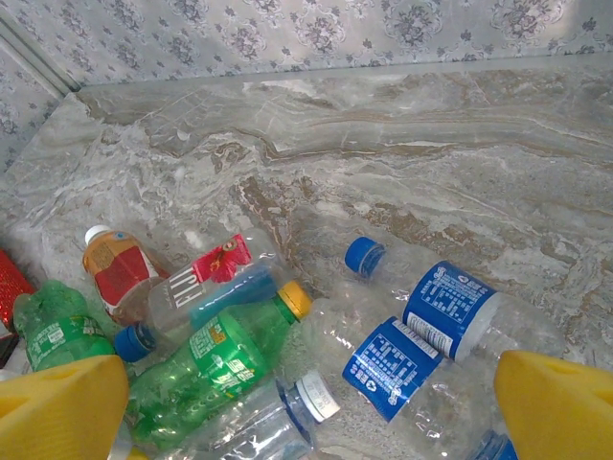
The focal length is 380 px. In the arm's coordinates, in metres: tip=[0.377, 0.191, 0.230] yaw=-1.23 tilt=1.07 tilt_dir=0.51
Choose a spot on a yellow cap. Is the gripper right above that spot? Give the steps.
Yellow cap: at (296, 300)
Spot straight below the gripper: (400, 441)
Gap right in the image ≈ -0.061 m
Gap up in the image ≈ 0.096 m
Image right, in the arm's axes = (cos(yaw), sin(yaw)) = (cos(-1.23), sin(-1.23)) = (0.334, -0.942)
Image up, in the arm's axes = (-sin(yaw), cos(yaw)) = (0.942, 0.334)
Move = gap right × image right + gap up × image up = -0.061 × (0.334, -0.942) + 0.096 × (0.942, 0.334) = (0.070, 0.090) m
New position = tip + move = (0.377, 0.191) + (0.070, 0.090) = (0.447, 0.281) m
Length of the move = √(0.070² + 0.090²) = 0.114 m
Lined up (within 0.02 m)? 0.114 ≥ 0.02, so no
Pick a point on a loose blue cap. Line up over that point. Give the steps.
Loose blue cap: at (364, 255)
Spot straight below the gripper: (400, 441)
Gap right in the image ≈ -0.006 m
Gap up in the image ≈ 0.129 m
Image right, in the arm's axes = (cos(yaw), sin(yaw)) = (cos(-1.23), sin(-1.23)) = (0.334, -0.942)
Image up, in the arm's axes = (-sin(yaw), cos(yaw)) = (0.942, 0.334)
Move = gap right × image right + gap up × image up = -0.006 × (0.334, -0.942) + 0.129 × (0.942, 0.334) = (0.120, 0.049) m
New position = tip + move = (0.377, 0.191) + (0.120, 0.049) = (0.497, 0.240) m
Length of the move = √(0.120² + 0.049²) = 0.130 m
Lined up already (within 0.02 m)? 0.130 ≥ 0.02, so no
